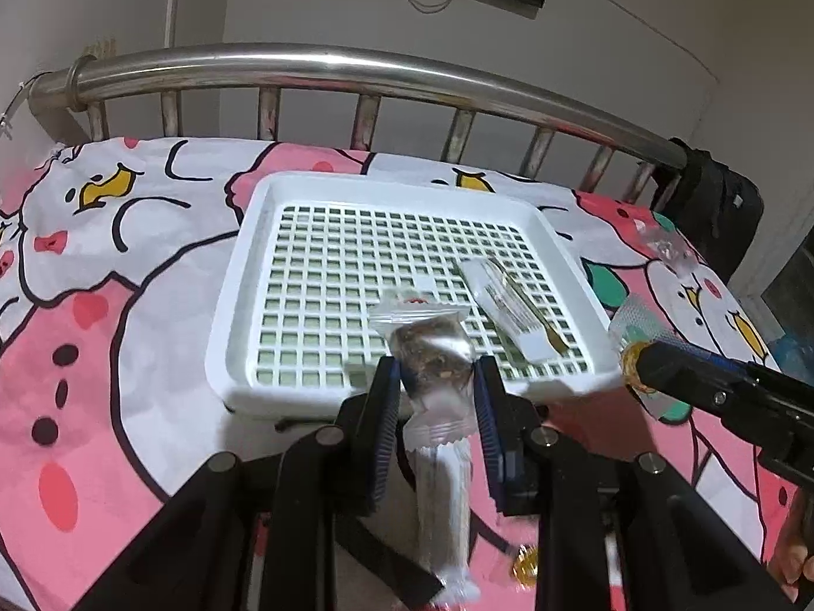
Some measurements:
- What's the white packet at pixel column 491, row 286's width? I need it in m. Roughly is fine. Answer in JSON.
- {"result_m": 0.03}
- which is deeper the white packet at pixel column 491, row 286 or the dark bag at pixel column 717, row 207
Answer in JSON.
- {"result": "dark bag"}
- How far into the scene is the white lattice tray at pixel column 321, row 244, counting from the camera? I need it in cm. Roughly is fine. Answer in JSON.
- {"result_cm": 31}
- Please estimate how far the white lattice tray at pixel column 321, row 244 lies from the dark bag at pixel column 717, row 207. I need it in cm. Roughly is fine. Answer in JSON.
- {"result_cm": 87}
